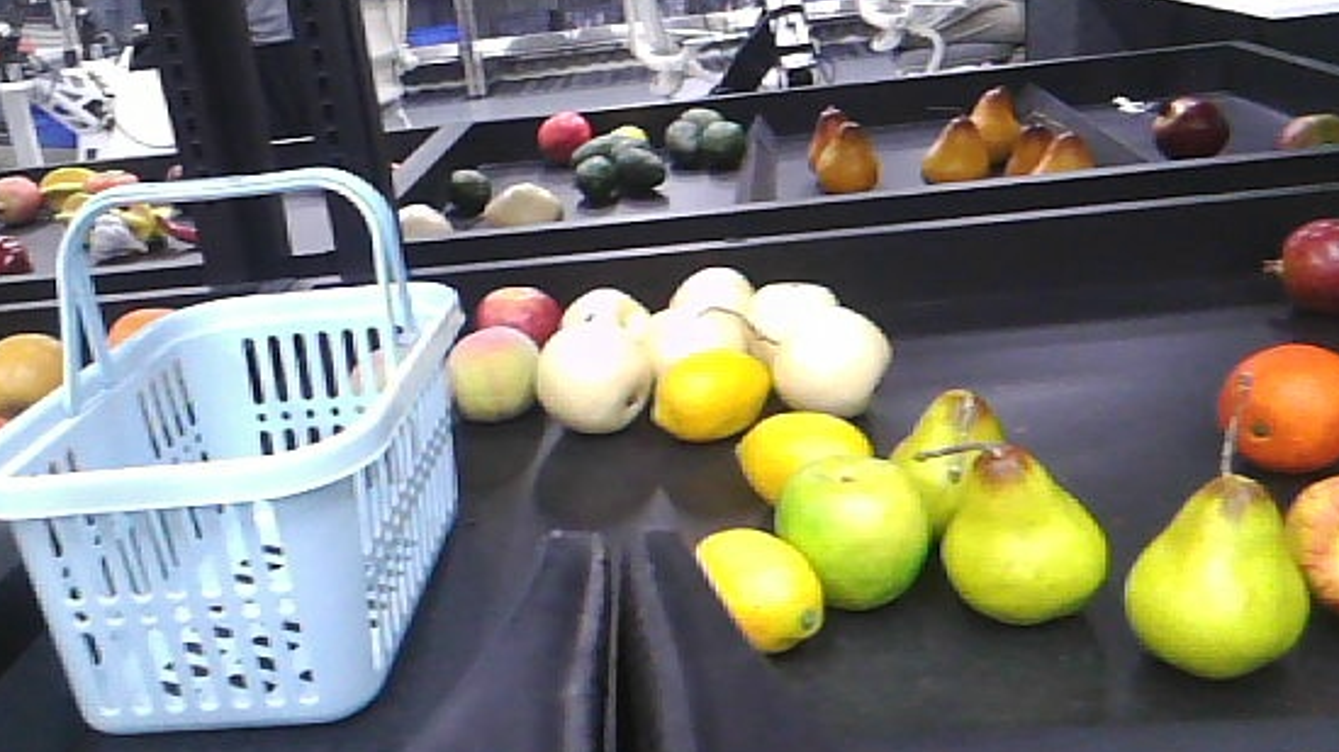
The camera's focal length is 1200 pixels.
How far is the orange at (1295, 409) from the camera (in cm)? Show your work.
Real span ≈ 7.4 cm
Opposite edges: (1295, 344), (1295, 470)
Span in pixels = 470 - 344 = 126 px
Distance = focal length · real span / span in pixels = 1200 · 7.4 / 126 = 70.5 cm
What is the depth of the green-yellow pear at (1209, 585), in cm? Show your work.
Real span ≈ 7.4 cm
Opposite edges: (1131, 625), (1285, 547)
Span in pixels = √((1285 - 1131)² + (625 - 547)²) = 173 px
Distance = focal length · real span / span in pixels = 1200 · 7.4 / 173 = 51.3 cm
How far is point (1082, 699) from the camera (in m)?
0.549
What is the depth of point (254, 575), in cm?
55.1
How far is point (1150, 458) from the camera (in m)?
0.760
